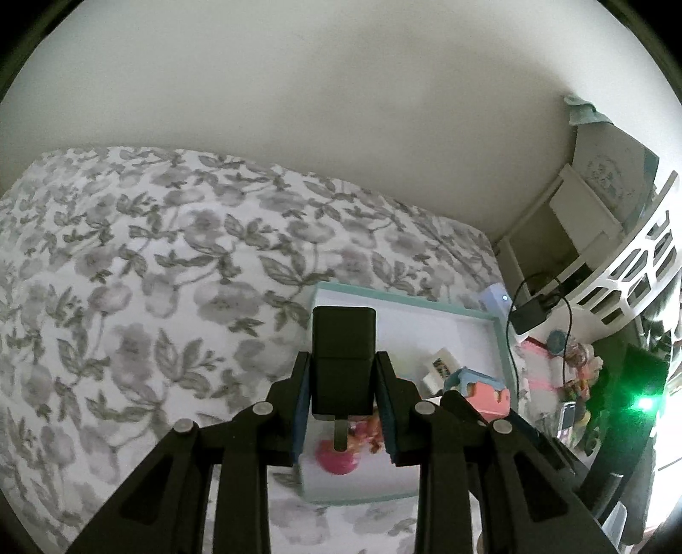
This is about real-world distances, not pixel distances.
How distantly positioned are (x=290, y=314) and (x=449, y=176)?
0.439 metres

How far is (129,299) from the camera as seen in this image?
234 millimetres

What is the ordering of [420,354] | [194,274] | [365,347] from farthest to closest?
[420,354]
[194,274]
[365,347]

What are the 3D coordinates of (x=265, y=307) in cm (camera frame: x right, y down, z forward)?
(-8.4, 1.7, 28.9)

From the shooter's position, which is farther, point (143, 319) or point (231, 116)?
point (231, 116)

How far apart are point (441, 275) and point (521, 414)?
276 mm

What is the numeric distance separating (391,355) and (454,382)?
5.20 inches

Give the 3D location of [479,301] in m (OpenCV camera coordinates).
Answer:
(0.244, 0.015, 0.414)

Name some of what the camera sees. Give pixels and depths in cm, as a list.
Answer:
- grey floral cover [149, 277]: 25.7 cm
- black wall charger [343, 360]: 11.5 cm

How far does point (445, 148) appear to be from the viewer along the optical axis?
1.423 ft

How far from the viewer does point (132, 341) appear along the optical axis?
214mm

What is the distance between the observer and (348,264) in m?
0.355

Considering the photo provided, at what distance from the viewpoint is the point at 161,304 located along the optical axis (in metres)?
0.247

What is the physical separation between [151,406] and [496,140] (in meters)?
0.690

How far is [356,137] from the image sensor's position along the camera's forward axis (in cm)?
43.2

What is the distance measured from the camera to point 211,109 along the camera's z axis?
366mm

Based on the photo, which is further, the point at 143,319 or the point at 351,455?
the point at 143,319

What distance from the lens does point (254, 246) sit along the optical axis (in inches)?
12.93
